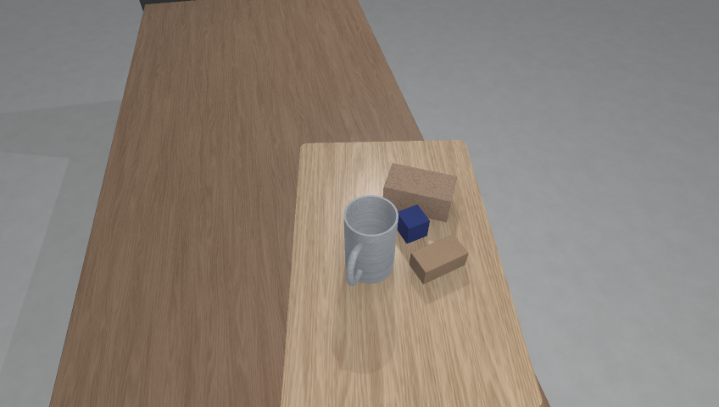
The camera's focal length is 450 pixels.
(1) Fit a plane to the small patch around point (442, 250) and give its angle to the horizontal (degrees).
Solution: 0
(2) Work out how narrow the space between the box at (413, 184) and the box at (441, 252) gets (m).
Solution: 0.048
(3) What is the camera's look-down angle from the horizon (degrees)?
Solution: 48
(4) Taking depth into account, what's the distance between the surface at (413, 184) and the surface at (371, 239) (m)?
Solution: 0.175
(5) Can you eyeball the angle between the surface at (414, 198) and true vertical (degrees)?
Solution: 0
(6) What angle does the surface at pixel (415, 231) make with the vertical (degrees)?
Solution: 1
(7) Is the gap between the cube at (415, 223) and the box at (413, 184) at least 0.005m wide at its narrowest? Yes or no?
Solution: yes
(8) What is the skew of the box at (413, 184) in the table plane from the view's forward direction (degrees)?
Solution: 73
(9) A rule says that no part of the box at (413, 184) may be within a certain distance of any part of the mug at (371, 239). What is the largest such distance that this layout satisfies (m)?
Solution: 0.076
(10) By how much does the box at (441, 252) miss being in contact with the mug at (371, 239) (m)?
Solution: 0.023
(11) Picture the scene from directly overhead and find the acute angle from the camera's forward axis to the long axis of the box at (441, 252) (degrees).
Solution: 62
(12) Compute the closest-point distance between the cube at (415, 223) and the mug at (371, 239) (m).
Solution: 0.032
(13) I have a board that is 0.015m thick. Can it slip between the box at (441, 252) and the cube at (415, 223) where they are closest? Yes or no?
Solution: yes
